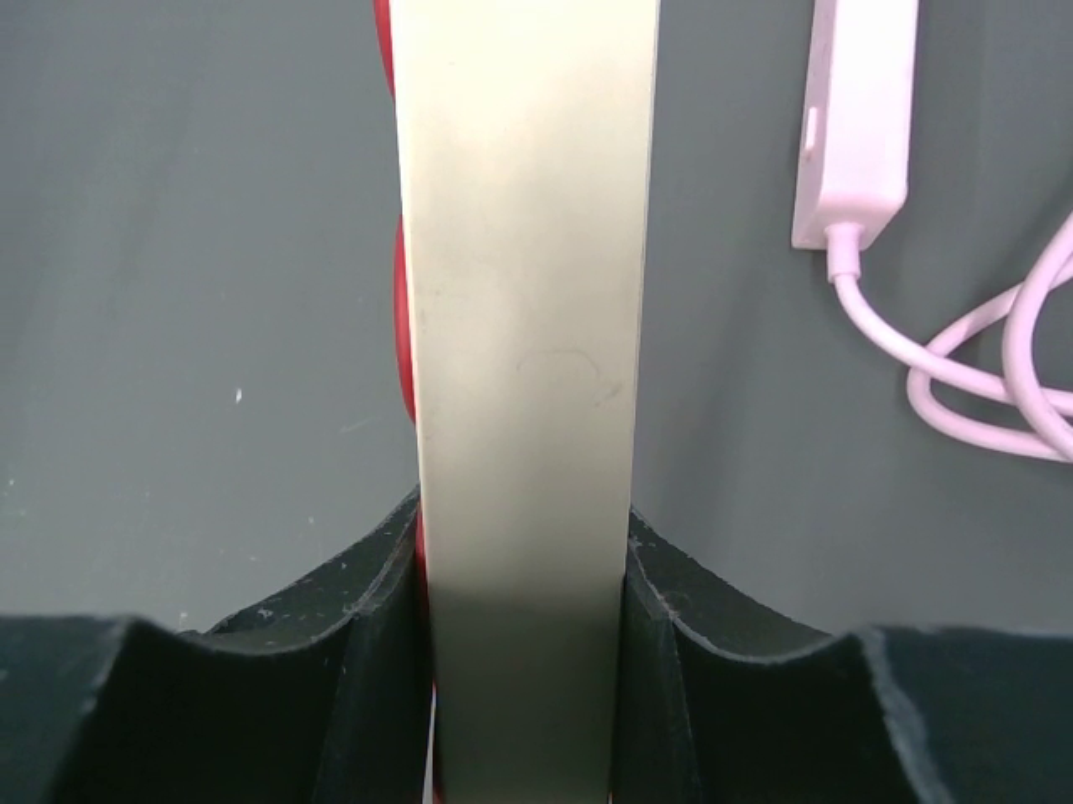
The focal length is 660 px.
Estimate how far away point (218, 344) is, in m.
0.337
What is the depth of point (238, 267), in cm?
34.4
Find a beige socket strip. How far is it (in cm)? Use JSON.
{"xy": [523, 96], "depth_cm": 7.7}
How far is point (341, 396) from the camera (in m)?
0.307
